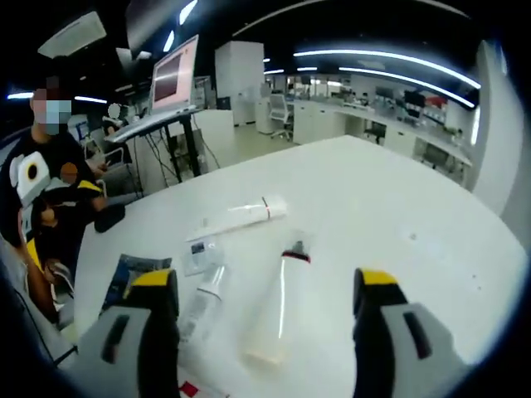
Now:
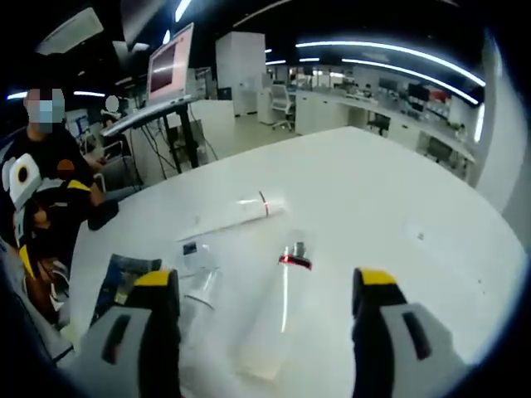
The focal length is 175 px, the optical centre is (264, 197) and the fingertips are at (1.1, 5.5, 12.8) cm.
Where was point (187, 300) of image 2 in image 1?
[198, 293]
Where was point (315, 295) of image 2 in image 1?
[315, 290]
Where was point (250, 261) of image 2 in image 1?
[255, 259]
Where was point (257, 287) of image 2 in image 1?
[262, 282]
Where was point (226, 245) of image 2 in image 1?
[232, 245]
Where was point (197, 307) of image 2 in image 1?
[207, 299]
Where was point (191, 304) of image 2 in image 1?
[201, 297]
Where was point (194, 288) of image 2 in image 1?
[205, 281]
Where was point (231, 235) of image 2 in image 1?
[236, 236]
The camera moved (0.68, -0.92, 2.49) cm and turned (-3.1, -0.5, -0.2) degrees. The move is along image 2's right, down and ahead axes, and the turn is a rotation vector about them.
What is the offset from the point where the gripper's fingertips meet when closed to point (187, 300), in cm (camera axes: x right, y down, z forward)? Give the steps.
Match in image 1: (198, 293)
Lens distortion: too large to triangulate
Estimated depth: about 15.4 cm
Right of the camera: about -8.6 cm
Down from the camera: about 11.4 cm
From the fingertips = (right, down, depth) - fingertips = (-8.6, 11.4, 15.4) - (1.1, 5.5, 12.8) = (-9.7, 5.9, 2.6) cm
Between the fingers? no
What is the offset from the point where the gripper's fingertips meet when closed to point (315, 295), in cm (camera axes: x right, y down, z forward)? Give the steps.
Match in image 1: (315, 290)
Lens distortion: too large to triangulate
Estimated depth: about 17.3 cm
Right of the camera: about 5.9 cm
Down from the camera: about 11.4 cm
From the fingertips = (right, down, depth) - fingertips = (5.9, 11.4, 17.3) - (1.1, 5.5, 12.8) = (4.8, 5.9, 4.5) cm
Between the fingers? no
